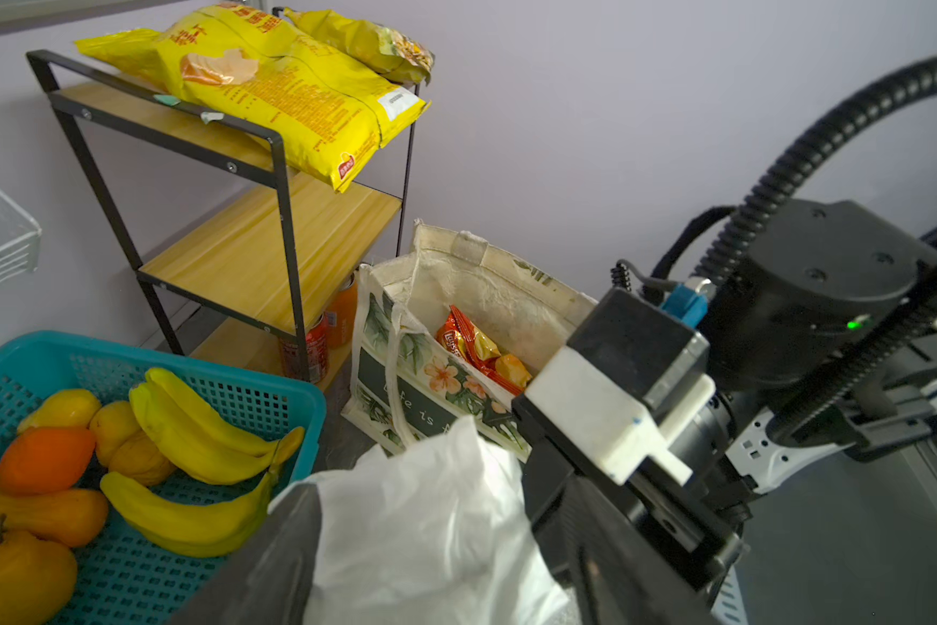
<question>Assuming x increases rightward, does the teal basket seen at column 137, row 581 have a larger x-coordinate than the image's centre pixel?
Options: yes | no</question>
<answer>no</answer>
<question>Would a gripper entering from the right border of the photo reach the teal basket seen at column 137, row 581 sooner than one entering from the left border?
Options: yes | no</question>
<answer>no</answer>
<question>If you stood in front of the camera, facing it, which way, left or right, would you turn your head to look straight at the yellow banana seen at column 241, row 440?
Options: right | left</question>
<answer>right</answer>
